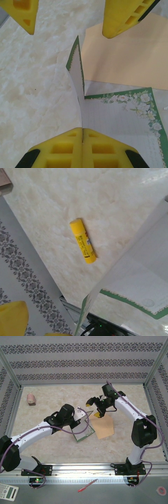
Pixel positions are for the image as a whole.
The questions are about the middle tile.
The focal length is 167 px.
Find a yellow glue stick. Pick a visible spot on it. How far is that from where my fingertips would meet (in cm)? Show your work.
Where the fingertips would meet: at (100, 308), depth ≈ 9.3 cm
Yellow glue stick: at (82, 240), depth ≈ 34.0 cm
Ahead = object depth - fingertip depth = 34.0 - 9.3 = 24.7 cm
Right of the fingertips ≈ -3.4 cm
Down from the fingertips ≈ -4.5 cm
Total distance = sqrt(ahead^2 + right^2 + down^2) = sqrt(24.7^2 + (-3.4)^2 + (-4.5)^2) = 25.3 cm
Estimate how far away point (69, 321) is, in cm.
82.0
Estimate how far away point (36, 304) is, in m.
0.73
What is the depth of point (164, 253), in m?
0.23
